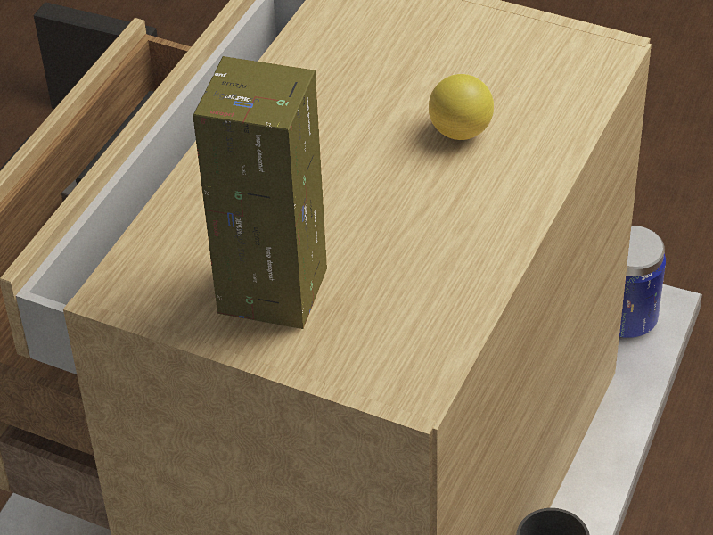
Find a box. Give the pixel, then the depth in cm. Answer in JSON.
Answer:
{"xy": [262, 190], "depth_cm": 132.8}

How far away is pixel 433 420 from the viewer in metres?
1.358

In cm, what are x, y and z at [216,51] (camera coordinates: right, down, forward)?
(-13.4, -20.6, 172.7)

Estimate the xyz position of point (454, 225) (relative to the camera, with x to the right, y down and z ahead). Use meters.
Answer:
(0.081, -0.035, 1.505)

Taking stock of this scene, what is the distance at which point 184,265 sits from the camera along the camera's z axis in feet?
4.860

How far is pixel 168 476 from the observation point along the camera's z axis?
1.553 meters

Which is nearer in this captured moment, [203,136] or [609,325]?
[203,136]

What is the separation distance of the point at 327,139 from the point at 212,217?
24.8 cm

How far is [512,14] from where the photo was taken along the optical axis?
1699mm

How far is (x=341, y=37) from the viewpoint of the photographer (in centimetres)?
168.4

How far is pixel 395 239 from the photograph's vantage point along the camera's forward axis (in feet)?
4.904

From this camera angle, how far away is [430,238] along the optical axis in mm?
1494

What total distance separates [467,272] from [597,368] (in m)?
0.461

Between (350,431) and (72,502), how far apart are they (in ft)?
1.381

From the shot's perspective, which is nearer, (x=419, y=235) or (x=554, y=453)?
(x=419, y=235)

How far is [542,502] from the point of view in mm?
1818

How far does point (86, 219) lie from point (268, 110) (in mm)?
334

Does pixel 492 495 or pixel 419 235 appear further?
pixel 492 495
